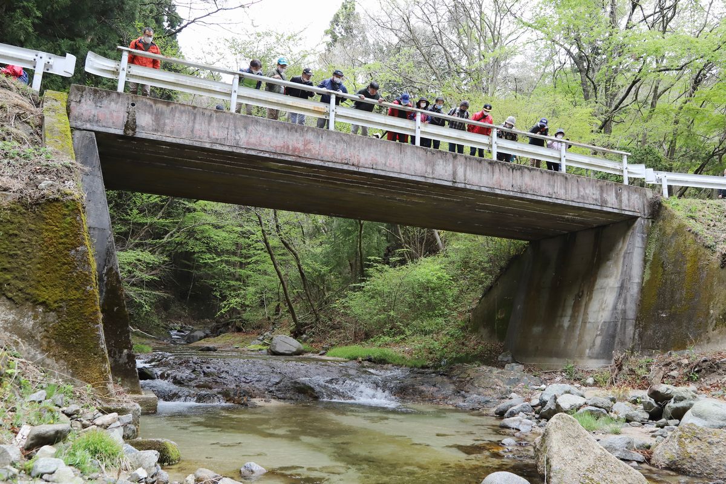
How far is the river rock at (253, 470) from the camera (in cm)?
575.0
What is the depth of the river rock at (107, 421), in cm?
521.1
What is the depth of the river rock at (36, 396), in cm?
469.1
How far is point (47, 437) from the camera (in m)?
4.039
